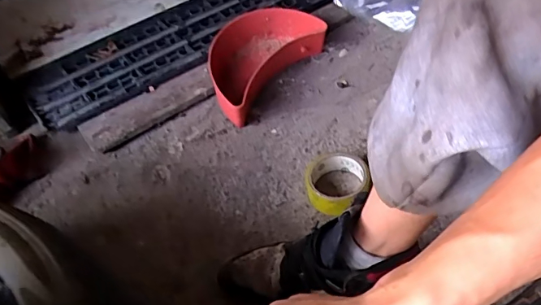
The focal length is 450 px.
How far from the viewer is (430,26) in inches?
12.71

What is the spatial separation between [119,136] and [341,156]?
387mm

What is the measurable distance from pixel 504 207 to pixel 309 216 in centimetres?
45.8

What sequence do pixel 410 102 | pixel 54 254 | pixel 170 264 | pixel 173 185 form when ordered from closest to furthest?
pixel 410 102, pixel 54 254, pixel 170 264, pixel 173 185

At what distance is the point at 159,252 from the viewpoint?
0.70 metres

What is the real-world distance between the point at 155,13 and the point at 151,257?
52.1 cm

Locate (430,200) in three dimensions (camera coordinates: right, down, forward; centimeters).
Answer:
(13.6, 4.1, 37.1)

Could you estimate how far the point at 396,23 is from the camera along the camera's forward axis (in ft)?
2.80

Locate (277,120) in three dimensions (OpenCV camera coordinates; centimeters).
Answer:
(1.5, -5.7, 83.4)

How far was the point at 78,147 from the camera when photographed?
0.84 m

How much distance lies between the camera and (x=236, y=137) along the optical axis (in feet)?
2.70

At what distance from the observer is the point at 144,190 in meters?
0.77

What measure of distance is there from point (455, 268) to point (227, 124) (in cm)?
63.9

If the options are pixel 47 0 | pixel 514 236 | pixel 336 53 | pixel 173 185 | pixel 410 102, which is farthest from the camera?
pixel 47 0

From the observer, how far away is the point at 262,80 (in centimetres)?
84.4

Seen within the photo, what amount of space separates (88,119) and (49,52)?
0.585 ft

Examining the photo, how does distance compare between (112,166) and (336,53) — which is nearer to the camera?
(112,166)

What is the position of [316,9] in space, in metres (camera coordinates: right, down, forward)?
(0.100, -0.303, 0.973)

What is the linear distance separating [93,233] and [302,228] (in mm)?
317

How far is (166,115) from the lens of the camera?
848 millimetres

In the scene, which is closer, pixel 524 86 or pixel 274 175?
pixel 524 86

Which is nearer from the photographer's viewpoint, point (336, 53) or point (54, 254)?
point (54, 254)

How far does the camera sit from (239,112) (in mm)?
782
